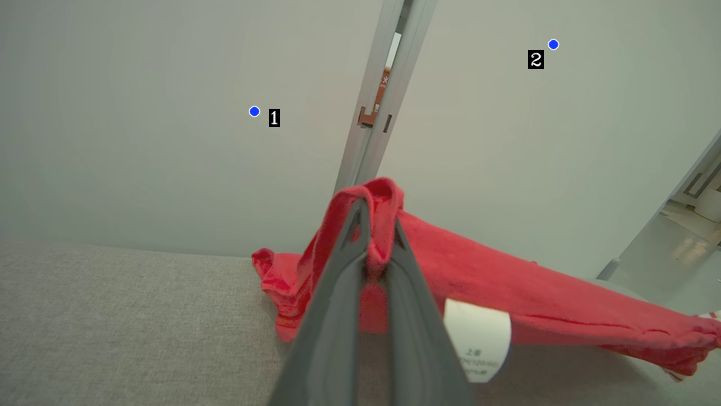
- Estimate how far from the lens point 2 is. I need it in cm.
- 50.3 centimeters.
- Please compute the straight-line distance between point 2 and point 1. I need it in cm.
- 56.4 centimeters.
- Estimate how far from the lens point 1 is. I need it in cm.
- 45.9 centimeters.
